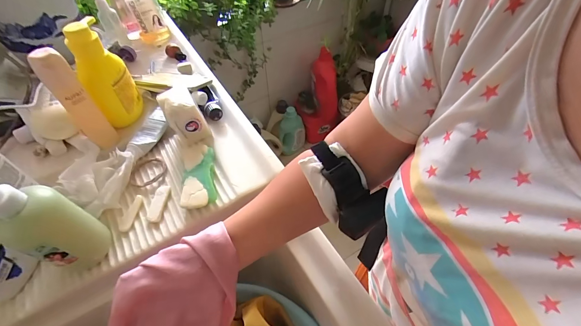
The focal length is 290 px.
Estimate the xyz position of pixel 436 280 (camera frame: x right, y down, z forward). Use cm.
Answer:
(11.3, 9.1, 22.8)

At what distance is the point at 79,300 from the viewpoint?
39.4 centimetres

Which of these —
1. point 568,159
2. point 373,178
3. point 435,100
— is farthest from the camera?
point 373,178

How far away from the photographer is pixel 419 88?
0.236 m

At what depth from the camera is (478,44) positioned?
19.0 centimetres

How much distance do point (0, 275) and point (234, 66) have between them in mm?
1110

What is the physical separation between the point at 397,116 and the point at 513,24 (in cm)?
10.4

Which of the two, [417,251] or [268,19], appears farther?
[268,19]

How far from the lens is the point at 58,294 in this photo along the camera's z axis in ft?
1.245

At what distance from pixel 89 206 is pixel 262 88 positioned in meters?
1.230

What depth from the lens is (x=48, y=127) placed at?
478mm

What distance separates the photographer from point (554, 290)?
16.8 centimetres

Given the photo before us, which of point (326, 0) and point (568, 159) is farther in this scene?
point (326, 0)

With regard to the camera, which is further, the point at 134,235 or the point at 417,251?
the point at 134,235

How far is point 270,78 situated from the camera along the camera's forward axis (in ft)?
5.077

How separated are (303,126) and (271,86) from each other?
29.4 centimetres

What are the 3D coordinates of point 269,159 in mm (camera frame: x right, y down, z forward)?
(-34, -5, 475)

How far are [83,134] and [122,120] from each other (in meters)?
0.065

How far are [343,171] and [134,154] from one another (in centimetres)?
35.0

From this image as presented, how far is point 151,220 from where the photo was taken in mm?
426

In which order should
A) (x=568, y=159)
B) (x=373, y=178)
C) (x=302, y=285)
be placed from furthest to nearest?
(x=302, y=285) → (x=373, y=178) → (x=568, y=159)

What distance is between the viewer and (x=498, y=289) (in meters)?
0.191

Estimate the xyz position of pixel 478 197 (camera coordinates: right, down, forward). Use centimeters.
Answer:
(13.1, 2.4, 20.4)
